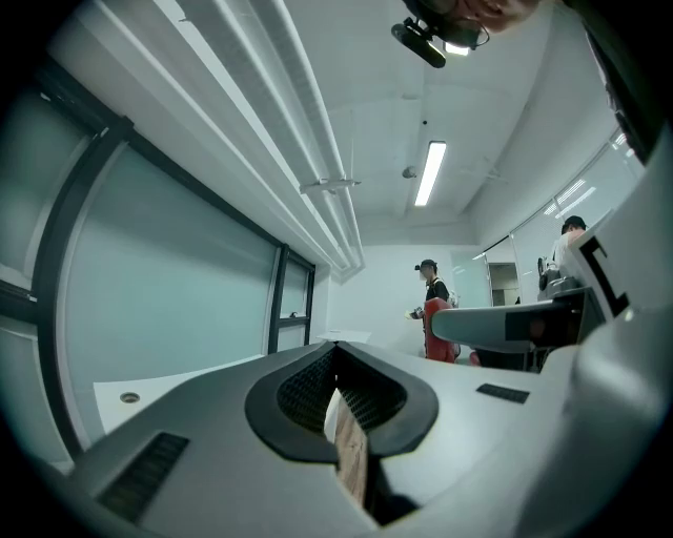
The z-distance from the camera to the spot at column 359, row 140 is 1.87 m.
The straight-line distance between the spot at column 359, row 140 and the spot at column 273, row 241 is 1.81 m.
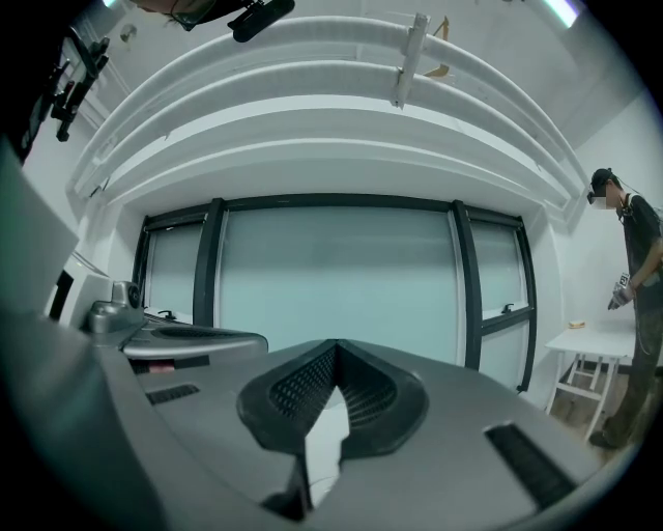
The z-distance from the camera to the spot at column 431, row 151 is 0.69 m.
The straight-line distance between the spot at column 298, row 280 and the spot at column 317, row 152 is 0.66 m.
